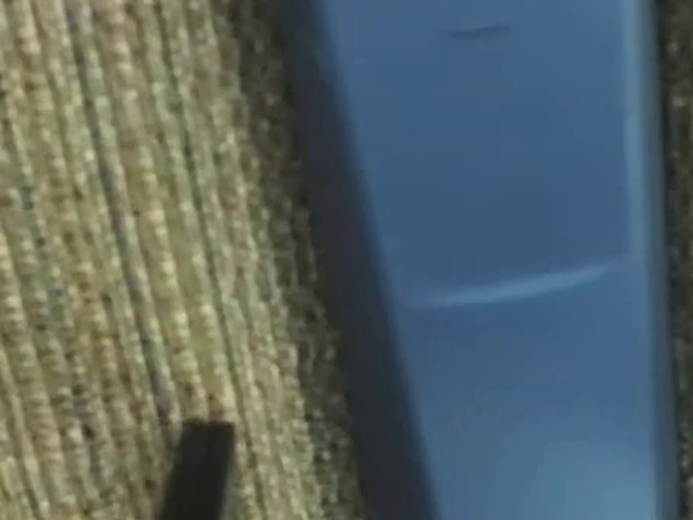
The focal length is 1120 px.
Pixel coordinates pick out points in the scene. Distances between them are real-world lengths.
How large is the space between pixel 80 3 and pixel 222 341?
46mm

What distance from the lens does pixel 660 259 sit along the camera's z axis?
140mm

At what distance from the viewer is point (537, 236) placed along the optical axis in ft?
0.449

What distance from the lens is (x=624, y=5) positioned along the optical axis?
12.9 centimetres

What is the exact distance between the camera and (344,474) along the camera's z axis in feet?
0.504

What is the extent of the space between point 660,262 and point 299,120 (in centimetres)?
4.8

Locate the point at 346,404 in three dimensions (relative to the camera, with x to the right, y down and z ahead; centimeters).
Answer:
(0.0, 2.0, 15.0)

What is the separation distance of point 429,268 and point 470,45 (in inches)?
1.06

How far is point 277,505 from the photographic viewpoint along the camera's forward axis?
0.155 meters

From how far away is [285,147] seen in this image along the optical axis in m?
0.141

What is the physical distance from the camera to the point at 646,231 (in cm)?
13.7

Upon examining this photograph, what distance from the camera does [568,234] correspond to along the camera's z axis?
0.447ft

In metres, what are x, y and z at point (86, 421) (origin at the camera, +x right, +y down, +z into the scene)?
(-0.036, 0.022, 0.153)

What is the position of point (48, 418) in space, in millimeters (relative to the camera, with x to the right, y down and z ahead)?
(-41, 22, 153)

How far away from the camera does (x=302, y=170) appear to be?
141 millimetres

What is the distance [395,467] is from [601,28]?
0.201 ft

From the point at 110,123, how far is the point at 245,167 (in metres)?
0.018
